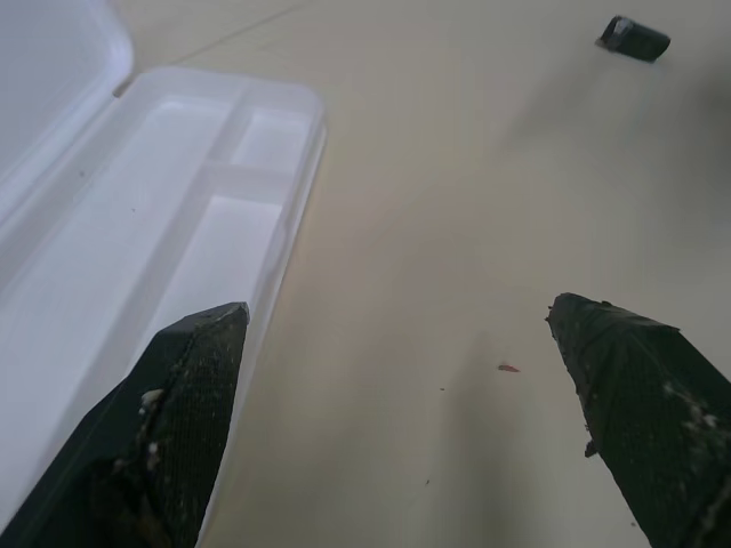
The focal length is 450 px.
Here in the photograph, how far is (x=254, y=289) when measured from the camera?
0.16 meters

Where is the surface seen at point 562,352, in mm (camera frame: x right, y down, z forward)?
(43, 17, 98)

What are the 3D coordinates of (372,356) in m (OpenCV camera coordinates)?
(0.003, 0.027, 0.151)

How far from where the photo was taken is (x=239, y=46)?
0.860ft

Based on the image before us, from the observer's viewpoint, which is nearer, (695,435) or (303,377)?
(695,435)

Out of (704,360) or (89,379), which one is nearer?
(704,360)

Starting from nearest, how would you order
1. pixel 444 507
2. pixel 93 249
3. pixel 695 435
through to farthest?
pixel 695 435, pixel 444 507, pixel 93 249

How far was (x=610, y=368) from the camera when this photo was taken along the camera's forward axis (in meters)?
0.08

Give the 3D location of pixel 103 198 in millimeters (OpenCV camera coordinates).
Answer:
(-106, -32, 183)

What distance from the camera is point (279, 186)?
0.629 feet

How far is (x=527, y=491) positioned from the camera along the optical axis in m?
0.13

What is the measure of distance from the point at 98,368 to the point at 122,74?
0.495 ft

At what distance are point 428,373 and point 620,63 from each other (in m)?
0.28

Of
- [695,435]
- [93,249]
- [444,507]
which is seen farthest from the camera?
[93,249]

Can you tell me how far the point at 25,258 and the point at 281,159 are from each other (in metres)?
0.11

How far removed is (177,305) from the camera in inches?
6.22

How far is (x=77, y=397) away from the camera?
5.44 inches

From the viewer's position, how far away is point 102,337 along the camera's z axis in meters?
0.15

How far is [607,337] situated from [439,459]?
0.236 ft

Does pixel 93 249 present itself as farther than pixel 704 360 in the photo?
Yes

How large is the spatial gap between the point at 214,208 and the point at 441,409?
0.390ft

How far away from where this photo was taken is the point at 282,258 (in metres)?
0.16

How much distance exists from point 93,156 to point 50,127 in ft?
0.06
